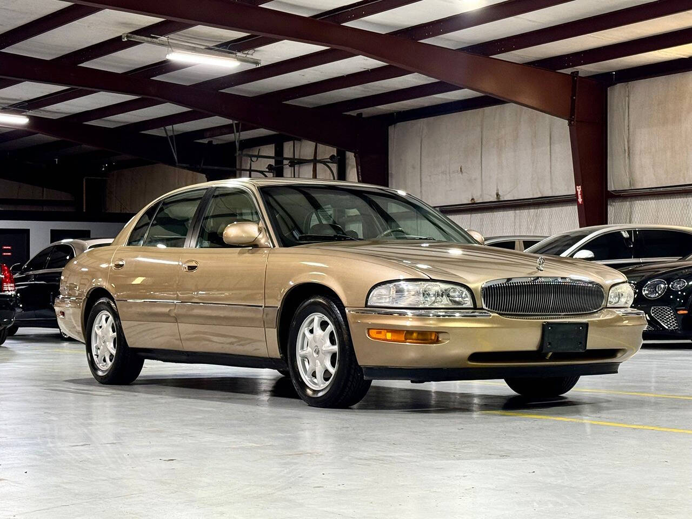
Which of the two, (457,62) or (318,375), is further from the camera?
(457,62)

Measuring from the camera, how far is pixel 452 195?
25.8m

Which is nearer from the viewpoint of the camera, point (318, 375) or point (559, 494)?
point (559, 494)

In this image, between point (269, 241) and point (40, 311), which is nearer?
point (269, 241)

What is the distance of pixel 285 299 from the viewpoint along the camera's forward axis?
6.64 m

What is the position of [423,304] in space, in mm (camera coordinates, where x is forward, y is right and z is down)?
(6027, 429, 251)

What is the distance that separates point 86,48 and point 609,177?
1072 centimetres

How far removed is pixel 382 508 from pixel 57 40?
18.3 meters

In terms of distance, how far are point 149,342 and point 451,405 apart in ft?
7.57

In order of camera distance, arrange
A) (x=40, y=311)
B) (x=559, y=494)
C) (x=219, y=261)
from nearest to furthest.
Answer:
(x=559, y=494)
(x=219, y=261)
(x=40, y=311)

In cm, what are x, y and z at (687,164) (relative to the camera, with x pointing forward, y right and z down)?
(2030, 640, -178)

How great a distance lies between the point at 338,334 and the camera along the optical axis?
245 inches

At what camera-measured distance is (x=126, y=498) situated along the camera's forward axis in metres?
3.87

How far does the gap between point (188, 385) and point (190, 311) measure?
1.11 metres

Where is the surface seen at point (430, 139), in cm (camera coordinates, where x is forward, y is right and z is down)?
(2642, 205, -292)

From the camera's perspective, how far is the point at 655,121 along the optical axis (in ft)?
68.6

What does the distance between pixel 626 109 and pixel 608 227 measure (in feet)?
27.1

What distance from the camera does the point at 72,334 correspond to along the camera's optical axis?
8797 mm

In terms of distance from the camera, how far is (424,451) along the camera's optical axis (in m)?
4.87

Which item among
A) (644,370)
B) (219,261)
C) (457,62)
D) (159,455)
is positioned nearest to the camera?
(159,455)

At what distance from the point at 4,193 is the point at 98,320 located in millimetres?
34628

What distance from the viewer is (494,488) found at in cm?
402

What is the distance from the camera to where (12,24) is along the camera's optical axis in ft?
63.5
